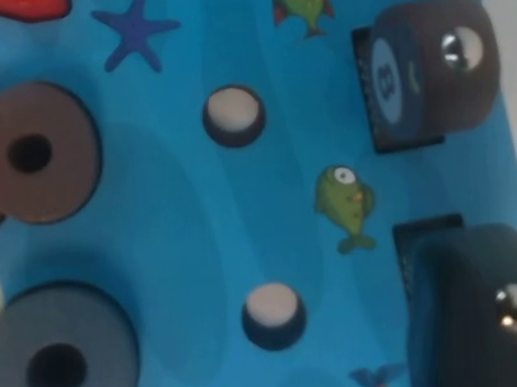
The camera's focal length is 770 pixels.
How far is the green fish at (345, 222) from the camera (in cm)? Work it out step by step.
Real size ≈ 1.7 cm
Endpoints: (345, 167), (345, 253)
Size in the image = 253 - 167 = 86 px
Depth = focal length · real size / size in the image = 770 · 1.7 / 86 = 15.2 cm
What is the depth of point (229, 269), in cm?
14.5
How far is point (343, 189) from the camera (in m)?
0.15
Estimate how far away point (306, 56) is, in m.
0.15
